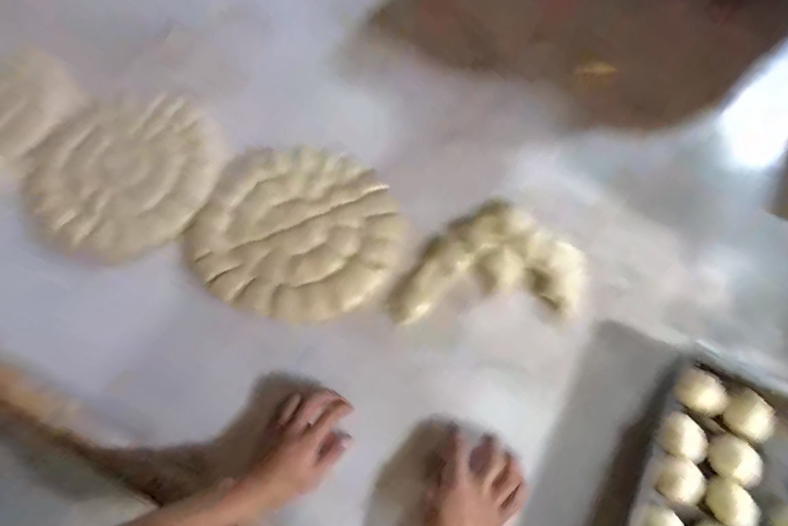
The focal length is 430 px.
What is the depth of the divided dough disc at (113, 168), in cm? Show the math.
Edges: (23, 177), (217, 177)
Real size ≈ 27.8 cm
Size in pixels = 217 − 23 = 194 px
Distance from the camera = focal length × real size ÷ size in pixels = 430 × 27.8 ÷ 194 = 61.6 cm
